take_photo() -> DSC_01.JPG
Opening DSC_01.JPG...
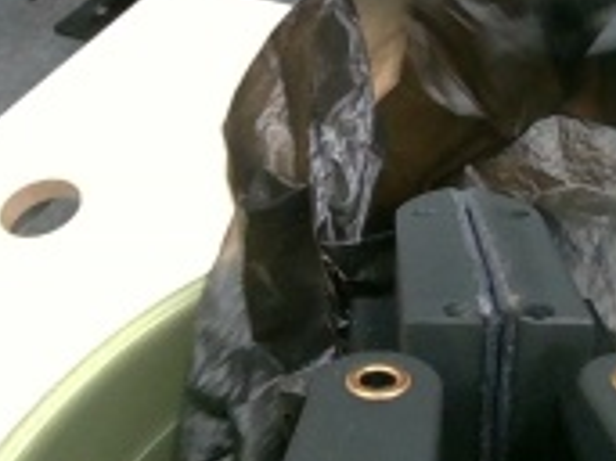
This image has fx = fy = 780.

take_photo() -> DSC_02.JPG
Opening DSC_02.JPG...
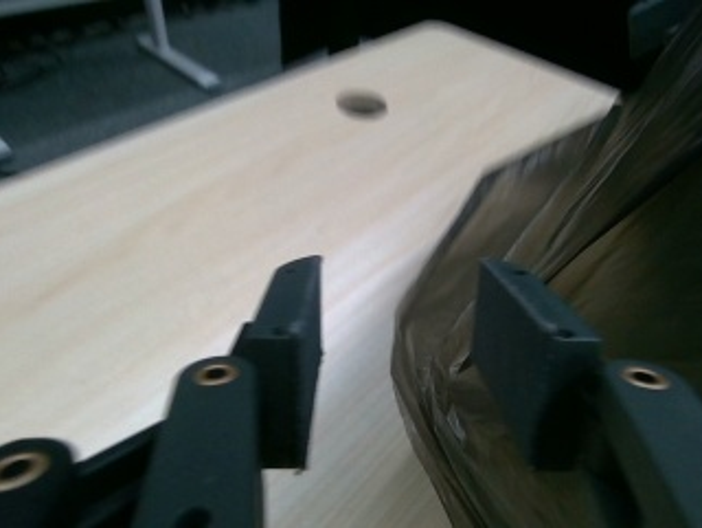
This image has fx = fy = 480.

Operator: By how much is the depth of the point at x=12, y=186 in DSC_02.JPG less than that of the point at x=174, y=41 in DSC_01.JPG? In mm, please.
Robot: 265 millimetres
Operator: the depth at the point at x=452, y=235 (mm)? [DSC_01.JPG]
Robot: Roughly 98 millimetres
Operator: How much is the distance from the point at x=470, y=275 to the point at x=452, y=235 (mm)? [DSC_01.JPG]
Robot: Roughly 11 millimetres
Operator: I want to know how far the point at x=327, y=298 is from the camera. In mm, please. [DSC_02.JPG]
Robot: Roughly 288 millimetres
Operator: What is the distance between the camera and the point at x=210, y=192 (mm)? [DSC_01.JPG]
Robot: Roughly 486 millimetres
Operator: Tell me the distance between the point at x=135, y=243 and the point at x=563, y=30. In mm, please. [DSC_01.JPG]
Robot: Roughly 363 millimetres
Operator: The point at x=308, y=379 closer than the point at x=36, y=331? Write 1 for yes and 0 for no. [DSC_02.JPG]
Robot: 1
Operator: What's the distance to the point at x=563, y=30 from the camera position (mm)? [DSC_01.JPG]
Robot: Roughly 136 millimetres
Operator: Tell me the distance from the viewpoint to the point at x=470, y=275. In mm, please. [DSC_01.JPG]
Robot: Roughly 88 millimetres
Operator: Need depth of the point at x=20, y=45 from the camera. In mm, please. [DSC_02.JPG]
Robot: Roughly 1871 millimetres
